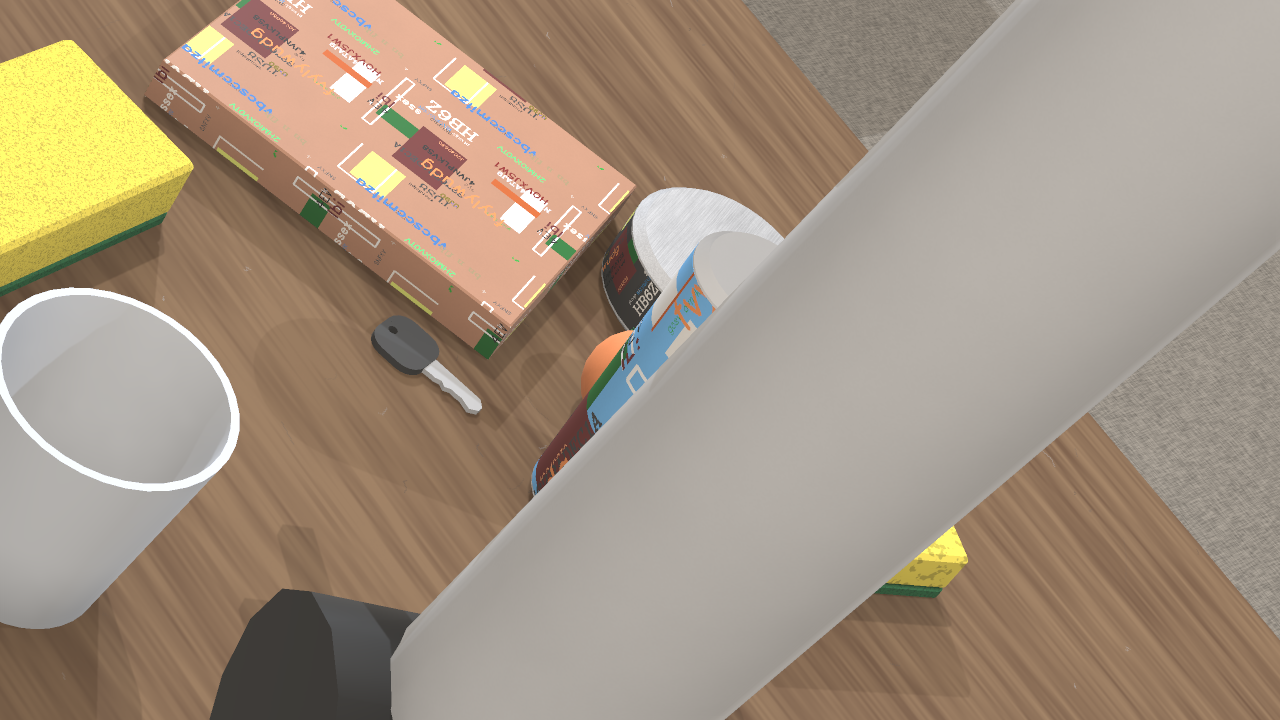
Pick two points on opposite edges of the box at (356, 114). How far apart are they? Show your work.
Physical size ≈ 17.1 cm
Edges: (224, 12), (563, 273)
Apparent size = √((563 - 224)² + (273 - 12)²) = 428 px
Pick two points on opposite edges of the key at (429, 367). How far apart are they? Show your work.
Physical size ≈ 5.0 cm
Edges: (381, 323), (478, 411)
Apparent size = √((478 - 381)² + (411 - 323)²) = 131 px
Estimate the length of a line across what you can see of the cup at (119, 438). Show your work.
Physical size ≈ 9.0 cm
Edges: (119, 294), (119, 574)
Apparent size = 574 - 294 = 280 px
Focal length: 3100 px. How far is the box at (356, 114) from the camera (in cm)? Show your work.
Distance from the camera = focal length · physical size / apparent size = 3100 · 17.1 / 428 = 123.9 cm
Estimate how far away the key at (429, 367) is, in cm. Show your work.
Distance from the camera = focal length · physical size / apparent size = 3100 · 5.0 / 131 = 118.3 cm
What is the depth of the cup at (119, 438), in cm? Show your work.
Distance from the camera = focal length · physical size / apparent size = 3100 · 9.0 / 280 = 99.6 cm
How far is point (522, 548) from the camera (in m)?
0.803
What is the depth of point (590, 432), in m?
1.133
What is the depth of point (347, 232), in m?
1.203
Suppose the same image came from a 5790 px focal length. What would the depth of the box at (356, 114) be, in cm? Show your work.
Distance from the camera = focal length · physical size / apparent size = 5790 · 17.1 / 428 = 231.3 cm
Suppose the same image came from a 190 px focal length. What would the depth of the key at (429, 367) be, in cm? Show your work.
Distance from the camera = focal length · physical size / apparent size = 190 · 5.0 / 131 = 7.3 cm
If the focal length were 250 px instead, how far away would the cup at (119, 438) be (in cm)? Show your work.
Distance from the camera = focal length · physical size / apparent size = 250 · 9.0 / 280 = 8.0 cm
